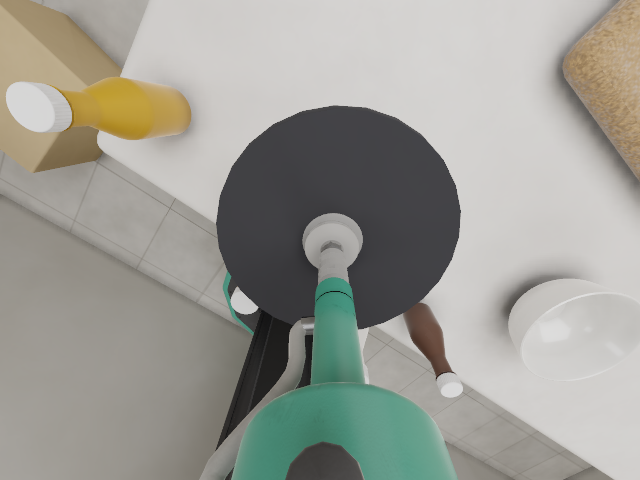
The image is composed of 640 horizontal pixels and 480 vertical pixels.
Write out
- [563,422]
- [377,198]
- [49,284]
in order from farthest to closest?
1. [49,284]
2. [563,422]
3. [377,198]

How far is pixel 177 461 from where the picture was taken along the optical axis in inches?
35.01

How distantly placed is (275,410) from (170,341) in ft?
4.384

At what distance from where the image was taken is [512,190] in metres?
0.420

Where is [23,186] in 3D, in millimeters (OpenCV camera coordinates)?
(-1266, -228, 1176)

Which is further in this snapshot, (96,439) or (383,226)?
(96,439)

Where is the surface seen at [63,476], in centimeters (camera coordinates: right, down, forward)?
(-67.1, 61.9, 72.1)

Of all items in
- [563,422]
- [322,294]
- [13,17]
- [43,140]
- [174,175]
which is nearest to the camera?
[322,294]

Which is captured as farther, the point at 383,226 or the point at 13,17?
the point at 13,17

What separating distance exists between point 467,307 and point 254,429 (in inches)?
21.32

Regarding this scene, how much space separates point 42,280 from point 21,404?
0.461 meters

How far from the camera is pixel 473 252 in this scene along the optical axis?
18.29 inches

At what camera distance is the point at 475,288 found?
19.46 inches

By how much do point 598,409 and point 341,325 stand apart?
882 millimetres

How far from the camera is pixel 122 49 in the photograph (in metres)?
0.963

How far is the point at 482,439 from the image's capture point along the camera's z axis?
6.024ft

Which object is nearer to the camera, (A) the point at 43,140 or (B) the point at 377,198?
(B) the point at 377,198

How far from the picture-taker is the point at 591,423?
0.642m

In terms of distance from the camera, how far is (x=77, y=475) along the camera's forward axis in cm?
73.7

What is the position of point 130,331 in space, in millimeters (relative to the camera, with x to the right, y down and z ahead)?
(-757, 366, 1101)

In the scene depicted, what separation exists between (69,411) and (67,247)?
70.6 cm

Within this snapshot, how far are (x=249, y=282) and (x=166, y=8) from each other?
36.4cm

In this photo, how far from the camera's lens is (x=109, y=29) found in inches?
37.01
